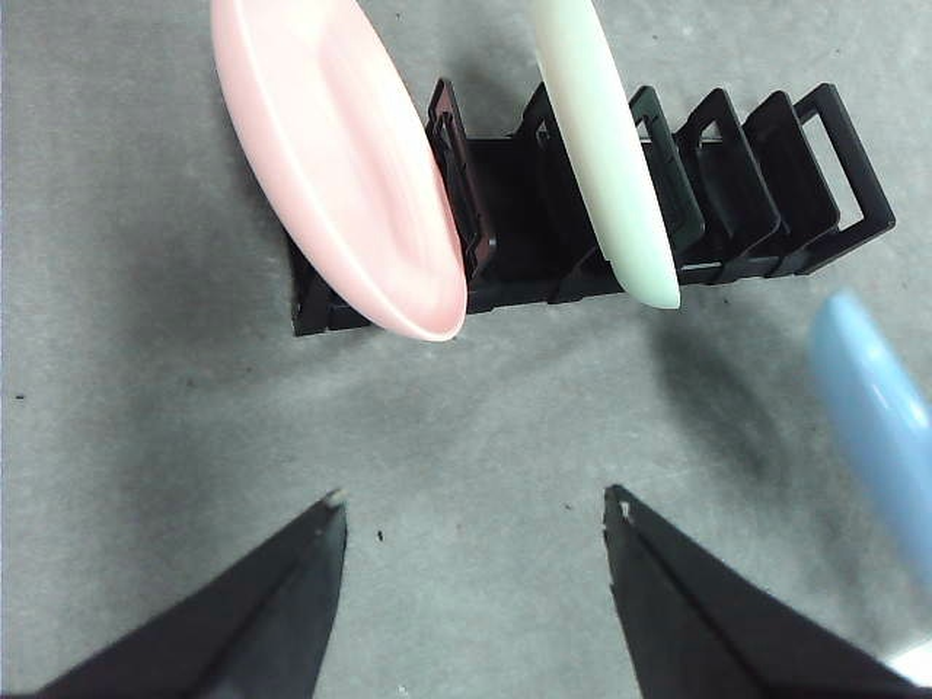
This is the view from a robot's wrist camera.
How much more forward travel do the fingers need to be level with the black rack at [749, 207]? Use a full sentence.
The forward offset of the black rack at [749, 207] from the gripper's fingertips along the gripper's pointing direction is 34.8 centimetres.

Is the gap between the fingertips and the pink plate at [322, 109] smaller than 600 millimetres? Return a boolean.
true

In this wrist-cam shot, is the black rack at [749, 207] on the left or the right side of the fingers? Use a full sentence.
Relative to the gripper, the black rack at [749, 207] is on the right.

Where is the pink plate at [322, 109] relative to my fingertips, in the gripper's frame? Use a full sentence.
Move the gripper 7.6 centimetres to the left, 6.8 centimetres up and 23.6 centimetres forward.

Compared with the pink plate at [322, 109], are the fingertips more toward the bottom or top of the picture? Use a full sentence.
The fingertips are nearer the bottom of the picture than the pink plate at [322, 109].

